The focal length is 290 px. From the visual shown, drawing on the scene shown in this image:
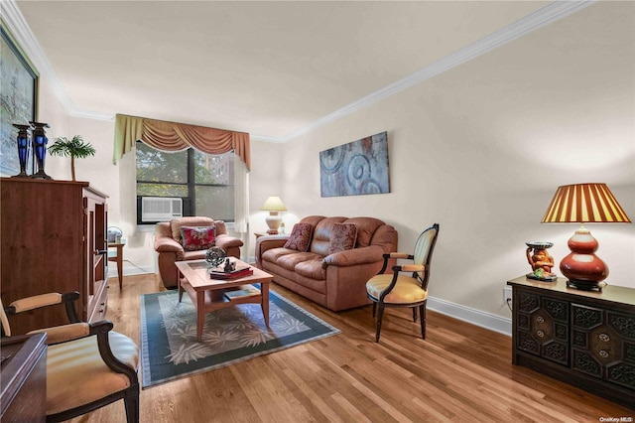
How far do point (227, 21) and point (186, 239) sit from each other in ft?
9.99

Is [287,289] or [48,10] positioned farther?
[287,289]

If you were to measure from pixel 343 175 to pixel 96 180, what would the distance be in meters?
3.74

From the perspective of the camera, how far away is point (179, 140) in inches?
191

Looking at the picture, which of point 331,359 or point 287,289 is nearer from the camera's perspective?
point 331,359

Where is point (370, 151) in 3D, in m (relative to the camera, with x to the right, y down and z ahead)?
(0.70, -0.79, 3.82)

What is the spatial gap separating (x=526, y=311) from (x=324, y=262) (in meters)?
1.72

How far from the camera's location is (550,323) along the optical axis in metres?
1.89

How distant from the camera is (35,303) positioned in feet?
4.75

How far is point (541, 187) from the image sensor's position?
230cm

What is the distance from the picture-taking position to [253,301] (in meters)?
2.57

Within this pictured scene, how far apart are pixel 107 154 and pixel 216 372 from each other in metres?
4.12

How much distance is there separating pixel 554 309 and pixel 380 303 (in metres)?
1.14

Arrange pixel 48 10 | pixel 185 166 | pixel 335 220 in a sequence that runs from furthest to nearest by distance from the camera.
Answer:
pixel 185 166
pixel 335 220
pixel 48 10

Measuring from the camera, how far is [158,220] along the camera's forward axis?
498 centimetres

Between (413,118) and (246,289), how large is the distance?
101 inches

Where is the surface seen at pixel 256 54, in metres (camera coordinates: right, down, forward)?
(-0.58, -1.50, 2.78)

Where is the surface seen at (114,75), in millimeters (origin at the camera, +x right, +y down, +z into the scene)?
(-2238, -1494, 3209)

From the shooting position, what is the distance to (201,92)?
3660 millimetres

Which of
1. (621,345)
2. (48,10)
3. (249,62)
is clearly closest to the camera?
(621,345)

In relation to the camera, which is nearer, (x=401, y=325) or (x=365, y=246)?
(x=401, y=325)

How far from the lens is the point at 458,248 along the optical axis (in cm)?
288

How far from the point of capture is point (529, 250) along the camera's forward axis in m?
2.14
